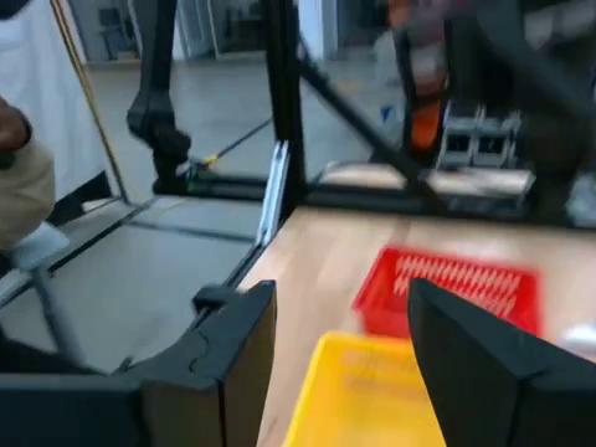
On the wrist cam picture, the yellow tray located at (365, 407) is away from where the fingers aim, vertically, by 19.9 centimeters down.
Measured from the camera, the red tray located at (498, 286) is 39.7 centimeters away.
Relative to the camera, the yellow tray located at (365, 407) sits at a depth of 32.7 centimeters.
